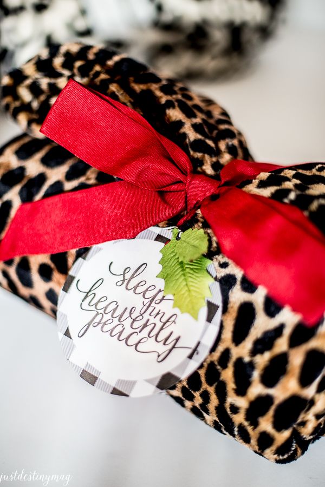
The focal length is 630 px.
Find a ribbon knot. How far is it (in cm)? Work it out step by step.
Pixel: (199, 190)
Opposite edges: (187, 216), (208, 176)
Apparent span = sqrt((208 - 187)^2 + (216 - 176)^2) = 45 px
Real span ≈ 1.7 cm
Distance = focal length * real span / apparent span = 630 * 1.7 / 45 = 23.8 cm
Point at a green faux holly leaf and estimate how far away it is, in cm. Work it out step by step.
Pixel: (186, 271)
Opposite edges: (176, 228), (195, 318)
Apparent span = sqrt((195 - 176)^2 + (318 - 228)^2) = 92 px
Real span ≈ 3.4 cm
Distance = focal length * real span / apparent span = 630 * 3.4 / 92 = 23.3 cm
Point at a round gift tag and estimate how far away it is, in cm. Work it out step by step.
Pixel: (132, 320)
Opposite edges: (86, 253), (174, 383)
Apparent span = sqrt((174 - 86)^2 + (383 - 253)^2) = 157 px
Real span ≈ 6.0 cm
Distance = focal length * real span / apparent span = 630 * 6.0 / 157 = 24.1 cm
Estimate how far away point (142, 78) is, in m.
0.28
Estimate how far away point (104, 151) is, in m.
0.26
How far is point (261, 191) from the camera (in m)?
0.24
